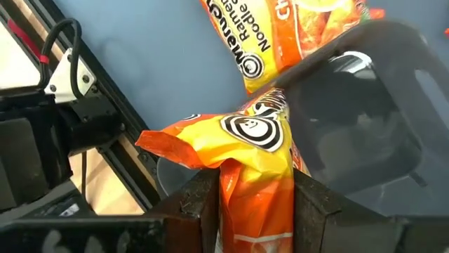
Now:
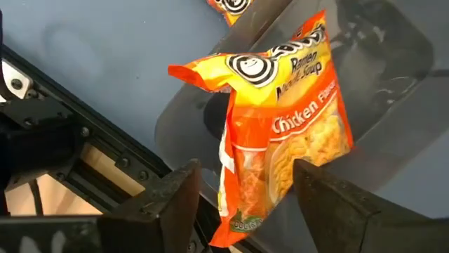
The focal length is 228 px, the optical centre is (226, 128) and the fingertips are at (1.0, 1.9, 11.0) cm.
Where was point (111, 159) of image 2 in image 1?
[136, 151]
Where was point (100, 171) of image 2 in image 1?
[129, 153]
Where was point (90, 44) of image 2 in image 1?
[138, 59]
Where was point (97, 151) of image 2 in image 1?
[128, 141]
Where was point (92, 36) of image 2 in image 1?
[141, 54]
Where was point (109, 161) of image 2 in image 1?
[135, 151]
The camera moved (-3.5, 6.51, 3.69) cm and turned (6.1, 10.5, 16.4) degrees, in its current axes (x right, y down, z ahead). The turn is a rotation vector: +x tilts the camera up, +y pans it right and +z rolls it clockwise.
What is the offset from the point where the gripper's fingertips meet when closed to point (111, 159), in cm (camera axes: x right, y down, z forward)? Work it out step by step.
Match in image 1: (136, 151)
Lens distortion: small
Corrected for the turn = (136, 151) rotated by (-6.1, -10.5, -16.4) degrees = (97, 213)
Disparity in y = 213 - 159 = 54 px
Pixels from centre = 213 - 128 = 85 px
Depth = (focal length * move down - pixels from centre * move ahead) / disparity = (228 * 6.51 - 85 * 3.69) / 54 = (1484.28 - 313.65) / 54 = 1170.63 / 54 = 21.7 cm
Right of the camera = (x - centre x) * depth / focal length = (111 - 226) * 21.7 / 228 = -10.9 cm
Down from the camera = (y - centre y) * depth / focal length = (159 - 128) * 21.7 / 228 = 3.0 cm
Offset = (right, down, depth) - fingertips = (-10.9, 3.0, 21.7) - (1.0, 1.9, 11.0) = (-11.9, 1.1, 10.7) cm
Is that point where the fingertips would close? no
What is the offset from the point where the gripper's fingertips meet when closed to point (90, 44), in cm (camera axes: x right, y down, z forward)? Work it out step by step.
Match in image 1: (138, 59)
Lens distortion: small
Corrected for the turn = (138, 59) rotated by (-6.1, -10.5, -16.4) degrees = (74, 115)
Disparity in y = 115 - 44 = 71 px
Pixels from centre = 115 - 128 = -13 px
Depth = (focal length * move down - pixels from centre * move ahead) / disparity = (228 * 6.51 - (-13) * 3.69) / 71 = (1484.28 - (-47.97)) / 71 = 1532.25 / 71 = 21.6 cm
Right of the camera: about -13.1 cm
Down from the camera: about -8.0 cm
Offset = (right, down, depth) - fingertips = (-13.1, -8.0, 21.6) - (1.0, 1.9, 11.0) = (-14.1, -9.9, 10.6) cm
Is that point where the fingertips would close? no
